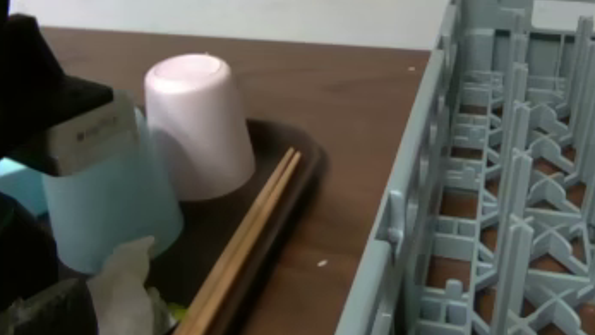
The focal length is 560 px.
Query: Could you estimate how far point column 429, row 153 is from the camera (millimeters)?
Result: 294 millimeters
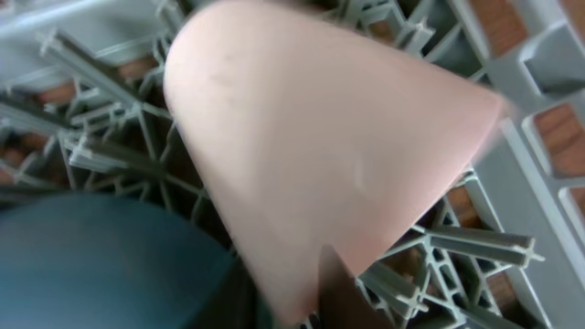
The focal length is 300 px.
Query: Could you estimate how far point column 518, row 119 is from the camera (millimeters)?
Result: 159 millimeters
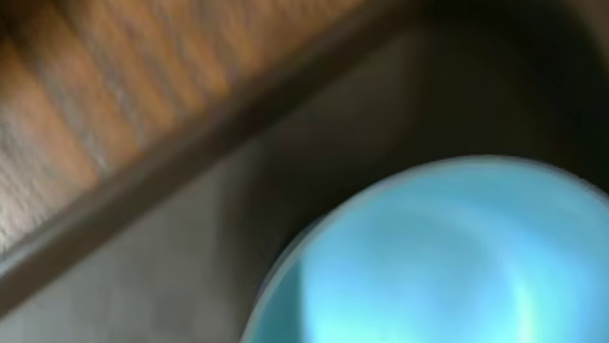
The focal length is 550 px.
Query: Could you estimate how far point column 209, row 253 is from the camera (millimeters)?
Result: 167 millimeters
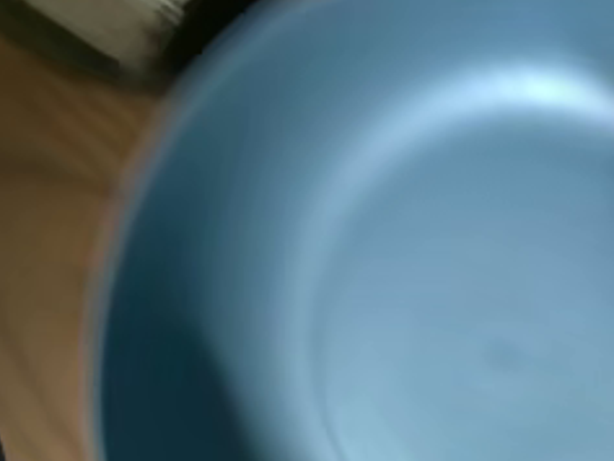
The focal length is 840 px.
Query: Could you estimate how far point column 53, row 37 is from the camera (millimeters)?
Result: 326 millimeters
